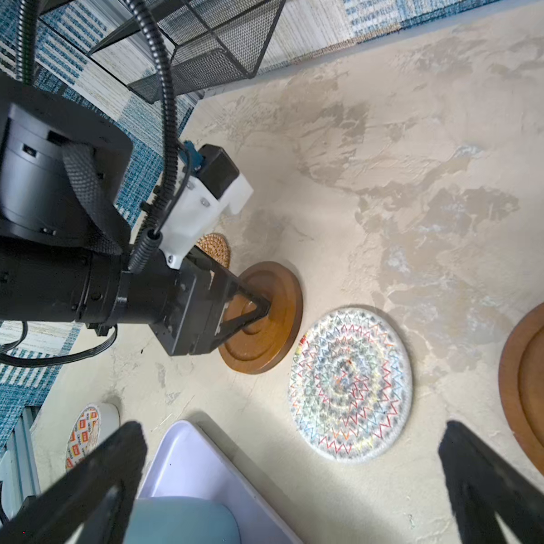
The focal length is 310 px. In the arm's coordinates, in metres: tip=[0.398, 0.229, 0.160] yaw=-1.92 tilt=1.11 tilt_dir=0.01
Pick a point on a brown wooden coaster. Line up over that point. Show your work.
Brown wooden coaster: pixel (257, 348)
Going straight down, the gripper lands at: (425, 455)
Gap right in the picture ~ -0.140 m
Gap up in the picture ~ 0.086 m
Picture right, in the arm's axes = (cos(yaw), sin(yaw)) = (cos(-1.92), sin(-1.92)) = (-0.342, -0.940)
Picture up, in the arm's axes = (-sin(yaw), cos(yaw)) = (0.940, -0.342)
Move = gap right * picture right + gap up * picture up = -0.140 * (-0.342, -0.940) + 0.086 * (0.940, -0.342) = (0.129, 0.102) m
New position = tip + move = (0.398, 0.229) + (0.129, 0.102) = (0.527, 0.331) m
Distance to move = sqrt(0.129**2 + 0.102**2) = 0.164 m
Lined up before moving (within 0.02 m)? 0.164 >= 0.02, so no
